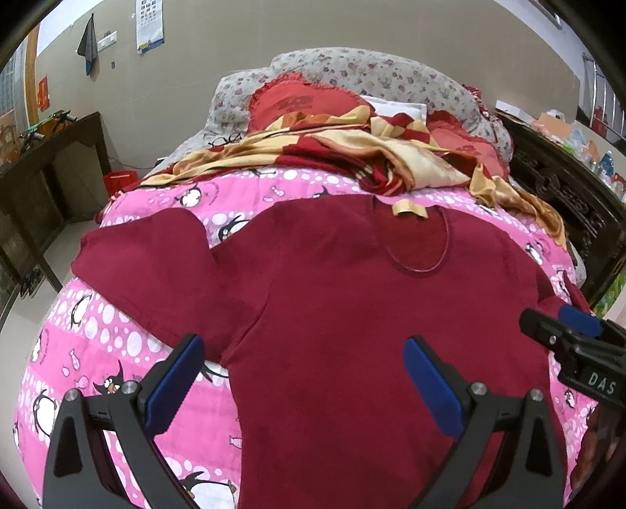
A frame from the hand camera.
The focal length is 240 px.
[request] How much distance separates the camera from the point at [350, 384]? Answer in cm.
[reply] 17.7 centimeters
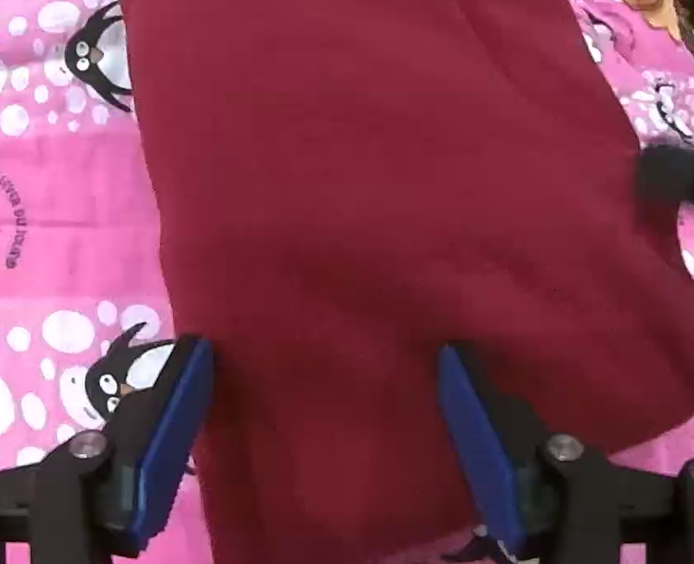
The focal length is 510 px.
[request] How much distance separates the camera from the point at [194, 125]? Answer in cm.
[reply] 13.1 centimeters
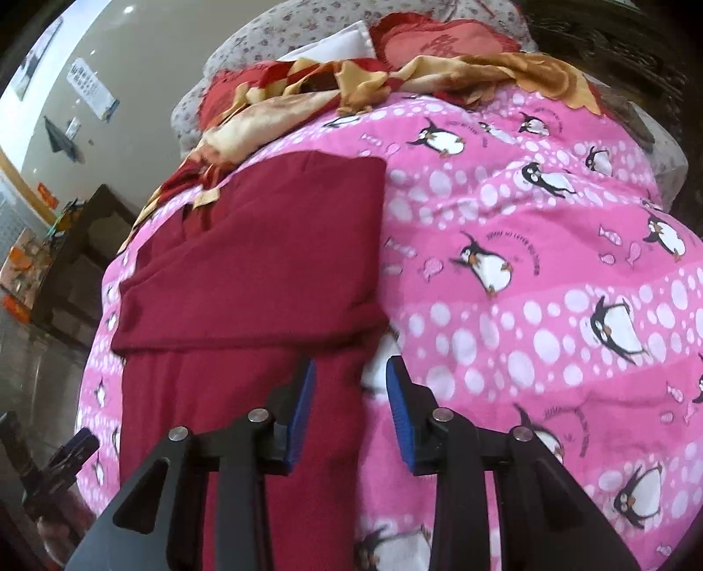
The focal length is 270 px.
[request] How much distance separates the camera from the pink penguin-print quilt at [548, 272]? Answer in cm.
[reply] 15.4 centimeters
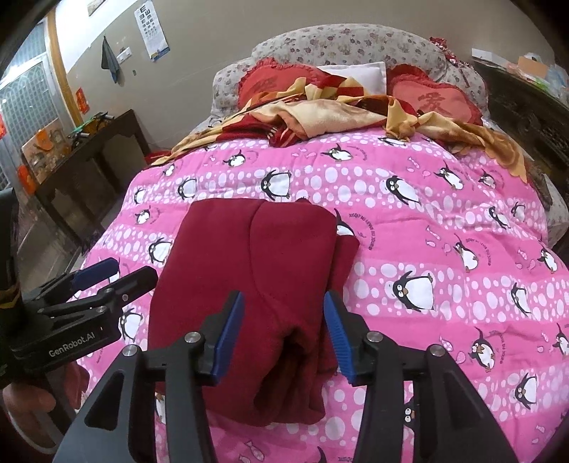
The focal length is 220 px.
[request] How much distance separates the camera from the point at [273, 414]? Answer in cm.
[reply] 12.8 centimeters
